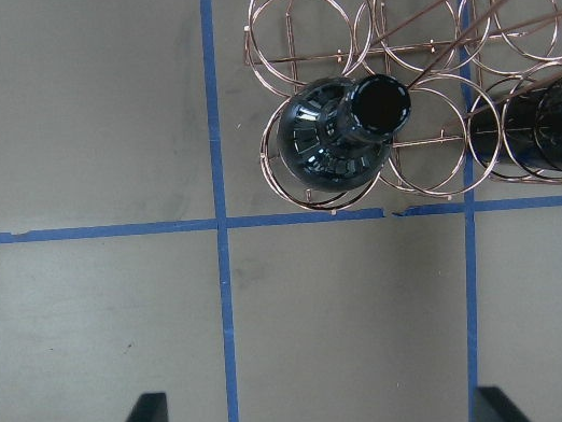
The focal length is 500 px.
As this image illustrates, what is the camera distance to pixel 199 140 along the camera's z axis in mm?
456

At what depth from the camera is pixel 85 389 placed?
18.38 inches

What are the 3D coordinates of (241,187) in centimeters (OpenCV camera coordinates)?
(-3.6, -2.1, 46.2)

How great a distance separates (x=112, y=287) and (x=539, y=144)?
0.374 metres

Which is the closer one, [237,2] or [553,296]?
[237,2]

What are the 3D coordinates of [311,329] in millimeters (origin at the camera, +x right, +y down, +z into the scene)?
(29, 114, 477)

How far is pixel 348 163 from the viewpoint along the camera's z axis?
0.970 feet

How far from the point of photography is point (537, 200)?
48.2cm

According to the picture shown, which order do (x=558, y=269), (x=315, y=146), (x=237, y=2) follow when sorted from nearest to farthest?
(x=315, y=146) → (x=237, y=2) → (x=558, y=269)

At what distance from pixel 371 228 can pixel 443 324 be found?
119mm

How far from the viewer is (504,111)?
37.0cm

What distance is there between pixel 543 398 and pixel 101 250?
0.458 meters

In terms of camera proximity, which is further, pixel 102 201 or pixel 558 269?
pixel 558 269

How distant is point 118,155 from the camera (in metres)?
0.452

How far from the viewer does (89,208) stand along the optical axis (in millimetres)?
454

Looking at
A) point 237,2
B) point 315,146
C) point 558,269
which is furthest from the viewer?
point 558,269

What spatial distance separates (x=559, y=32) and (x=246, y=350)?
1.395 feet

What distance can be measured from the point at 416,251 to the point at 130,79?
0.309m

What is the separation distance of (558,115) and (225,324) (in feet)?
1.063

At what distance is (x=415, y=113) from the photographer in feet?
1.531

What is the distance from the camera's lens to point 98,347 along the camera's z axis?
0.465m

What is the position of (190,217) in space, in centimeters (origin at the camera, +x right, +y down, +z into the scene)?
(-8.4, 0.7, 46.1)

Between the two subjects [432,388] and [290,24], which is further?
[432,388]
